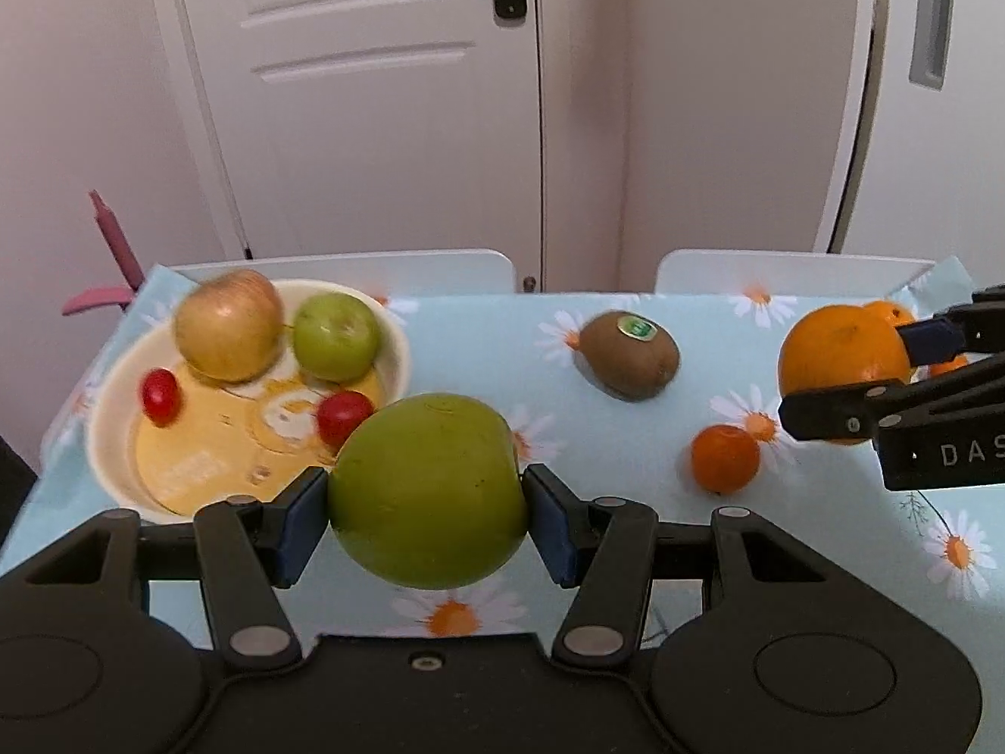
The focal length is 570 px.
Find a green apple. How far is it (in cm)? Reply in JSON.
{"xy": [428, 500], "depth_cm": 12.4}
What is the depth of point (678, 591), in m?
0.224
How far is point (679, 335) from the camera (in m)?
0.354
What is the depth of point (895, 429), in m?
0.106
